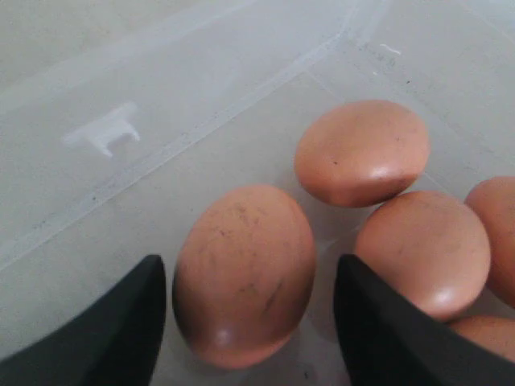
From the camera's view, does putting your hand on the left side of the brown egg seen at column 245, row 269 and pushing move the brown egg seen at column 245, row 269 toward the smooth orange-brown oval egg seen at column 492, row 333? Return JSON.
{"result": "yes"}
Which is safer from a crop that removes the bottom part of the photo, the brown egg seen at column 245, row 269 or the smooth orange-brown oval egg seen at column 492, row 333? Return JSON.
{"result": "the brown egg"}
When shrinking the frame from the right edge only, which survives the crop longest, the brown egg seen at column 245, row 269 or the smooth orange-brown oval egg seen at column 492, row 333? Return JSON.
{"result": "the brown egg"}
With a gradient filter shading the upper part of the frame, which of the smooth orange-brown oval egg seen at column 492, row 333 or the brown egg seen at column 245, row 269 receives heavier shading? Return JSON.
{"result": "the brown egg"}
